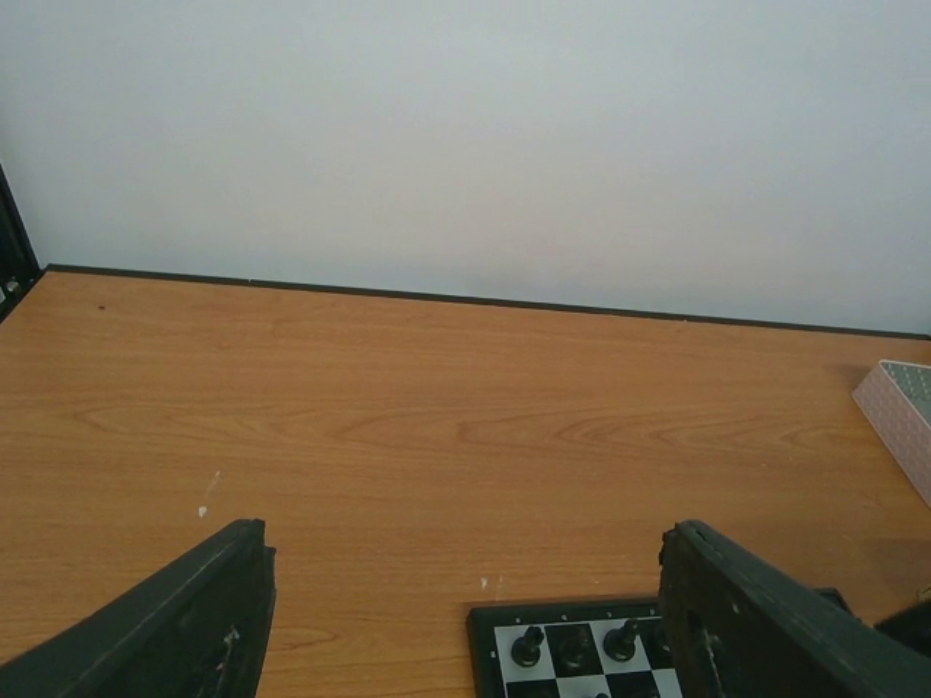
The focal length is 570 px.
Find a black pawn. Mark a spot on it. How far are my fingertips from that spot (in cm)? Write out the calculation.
Where the fingertips would meet: pixel (468, 559), depth ≈ 9.5 cm
Black pawn: pixel (525, 650), depth ≈ 34.4 cm
Ahead = object depth - fingertip depth = 34.4 - 9.5 = 24.9 cm
Right of the fingertips ≈ 3.8 cm
Down from the fingertips ≈ 14.8 cm
Distance = √(ahead² + right² + down²) = √(24.9² + 3.8² + 14.8²) = 29.2 cm
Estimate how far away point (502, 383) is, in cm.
56.2
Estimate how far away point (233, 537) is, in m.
0.09
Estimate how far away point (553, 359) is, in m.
0.60
